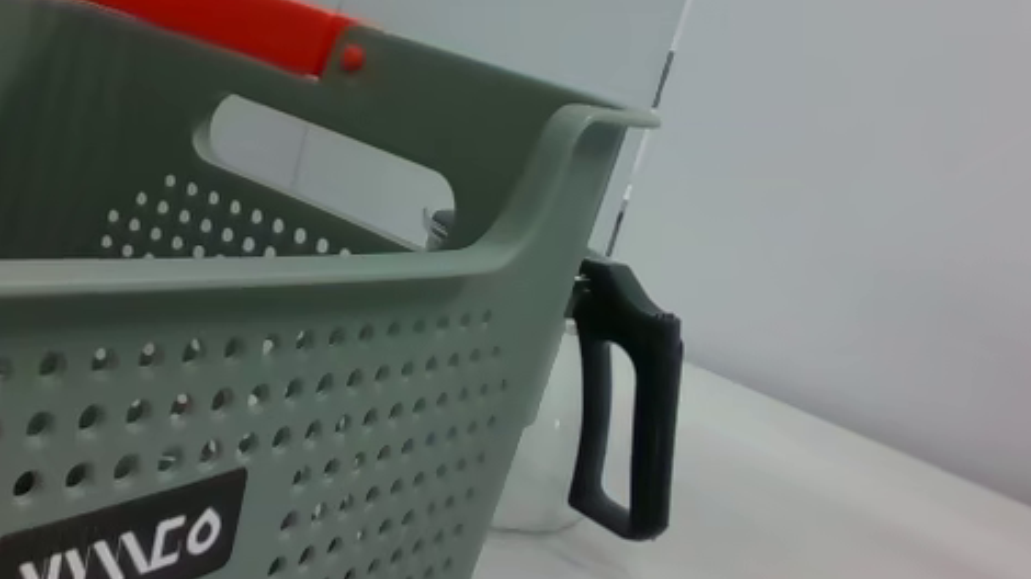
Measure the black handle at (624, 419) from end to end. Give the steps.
Physical span: about 10.9 cm
Edges: (622, 536), (628, 268)
Span in pixels = sqrt((628 - 622)^2 + (536 - 268)^2) = 268 px
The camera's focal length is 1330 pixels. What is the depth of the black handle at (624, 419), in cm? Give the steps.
Depth = focal length * physical span / span in pixels = 1330 * 10.9 / 268 = 54.1 cm
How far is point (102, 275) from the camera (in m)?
0.205
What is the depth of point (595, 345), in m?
0.550
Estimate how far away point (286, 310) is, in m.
0.250
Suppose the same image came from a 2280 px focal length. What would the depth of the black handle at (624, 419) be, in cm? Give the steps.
Depth = focal length * physical span / span in pixels = 2280 * 10.9 / 268 = 92.7 cm
